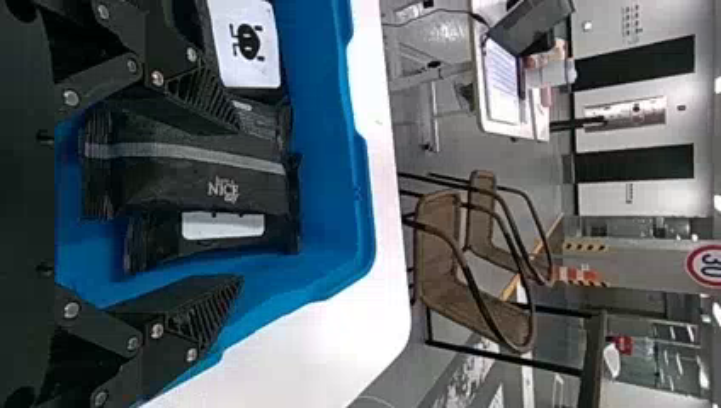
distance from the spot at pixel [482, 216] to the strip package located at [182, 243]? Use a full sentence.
Measured in 3D, the distance from the spot at pixel [482, 216] to the strip package located at [182, 243] is 175.7 centimeters.
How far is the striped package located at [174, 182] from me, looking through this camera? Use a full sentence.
Looking through the camera, the striped package located at [174, 182] is about 22.7 centimeters away.
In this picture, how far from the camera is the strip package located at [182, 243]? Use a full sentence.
The camera is separated from the strip package located at [182, 243] by 26.3 centimeters.
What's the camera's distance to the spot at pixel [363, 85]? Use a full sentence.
The camera sees the spot at pixel [363, 85] at a depth of 46.1 centimeters.
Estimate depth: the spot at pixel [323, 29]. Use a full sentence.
In this image, the depth of the spot at pixel [323, 29] is roughly 31.0 centimeters.
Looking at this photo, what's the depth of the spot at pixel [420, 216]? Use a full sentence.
In camera coordinates, the spot at pixel [420, 216] has a depth of 128.1 centimeters.
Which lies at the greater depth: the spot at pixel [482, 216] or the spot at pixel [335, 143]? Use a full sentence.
Comparing the spot at pixel [482, 216] with the spot at pixel [335, 143], the object at greater depth is the spot at pixel [482, 216].
